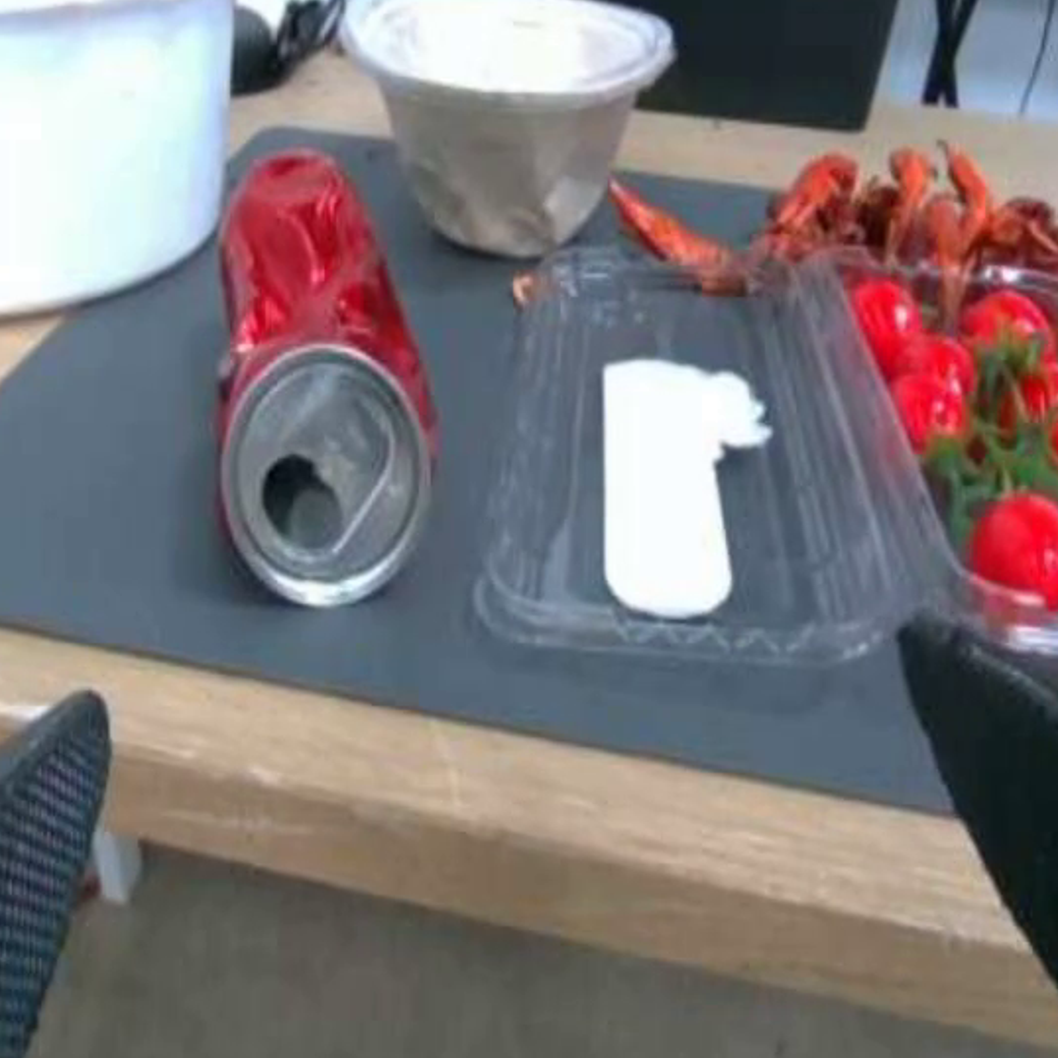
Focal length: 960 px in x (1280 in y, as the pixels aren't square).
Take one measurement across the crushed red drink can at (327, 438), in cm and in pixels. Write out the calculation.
True size ≈ 13.1 cm
Opposite edges: (327, 158), (327, 606)
Size in pixels = 606 - 158 = 448 px
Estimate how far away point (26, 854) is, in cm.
10.0
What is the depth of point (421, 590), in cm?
26.3
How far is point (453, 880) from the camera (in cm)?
21.4
